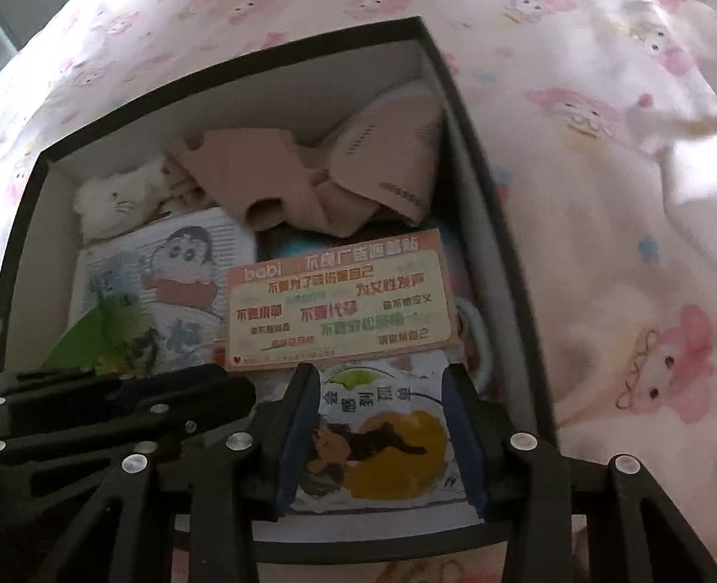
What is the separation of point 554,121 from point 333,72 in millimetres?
177

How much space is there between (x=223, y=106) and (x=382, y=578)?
0.984 ft

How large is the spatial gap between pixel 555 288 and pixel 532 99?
172 mm

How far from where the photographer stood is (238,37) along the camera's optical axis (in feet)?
1.185

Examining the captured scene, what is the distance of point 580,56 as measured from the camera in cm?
24.2

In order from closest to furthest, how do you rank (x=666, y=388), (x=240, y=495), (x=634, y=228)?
(x=240, y=495) < (x=666, y=388) < (x=634, y=228)

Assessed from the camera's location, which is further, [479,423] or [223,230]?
[223,230]

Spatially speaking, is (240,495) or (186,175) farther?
(186,175)

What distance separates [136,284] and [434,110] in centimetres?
21.4

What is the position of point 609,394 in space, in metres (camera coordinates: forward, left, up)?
(0.161, -0.140, -0.061)

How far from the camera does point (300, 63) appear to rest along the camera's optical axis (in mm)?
189

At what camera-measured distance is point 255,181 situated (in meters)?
0.202

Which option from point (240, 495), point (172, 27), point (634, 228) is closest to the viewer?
point (240, 495)

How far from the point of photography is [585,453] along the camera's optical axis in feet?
0.489

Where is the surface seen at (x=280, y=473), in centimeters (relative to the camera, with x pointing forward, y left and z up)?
(7.3, 1.8, -4.1)

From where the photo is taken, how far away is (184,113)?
0.676ft

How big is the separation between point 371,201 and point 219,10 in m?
0.474

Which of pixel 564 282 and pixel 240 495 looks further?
pixel 564 282

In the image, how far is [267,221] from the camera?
0.199 meters

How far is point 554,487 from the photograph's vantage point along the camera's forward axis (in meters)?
0.058

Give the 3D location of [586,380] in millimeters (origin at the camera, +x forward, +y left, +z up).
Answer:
(168, -125, -51)

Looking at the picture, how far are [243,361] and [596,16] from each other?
46.4 cm

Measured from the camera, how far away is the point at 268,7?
0.383m
